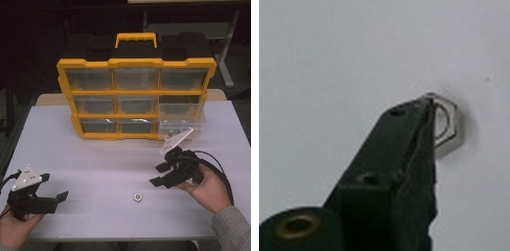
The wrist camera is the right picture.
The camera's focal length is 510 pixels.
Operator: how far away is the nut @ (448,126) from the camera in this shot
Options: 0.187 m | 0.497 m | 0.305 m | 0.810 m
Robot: 0.187 m
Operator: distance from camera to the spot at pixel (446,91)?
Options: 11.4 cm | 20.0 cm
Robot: 20.0 cm
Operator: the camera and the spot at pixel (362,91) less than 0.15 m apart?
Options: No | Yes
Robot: No
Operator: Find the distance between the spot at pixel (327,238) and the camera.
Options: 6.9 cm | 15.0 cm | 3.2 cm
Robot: 6.9 cm
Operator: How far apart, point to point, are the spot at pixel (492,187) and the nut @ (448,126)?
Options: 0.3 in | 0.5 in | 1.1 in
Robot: 1.1 in
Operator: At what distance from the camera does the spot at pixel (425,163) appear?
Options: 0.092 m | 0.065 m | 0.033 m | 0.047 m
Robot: 0.092 m
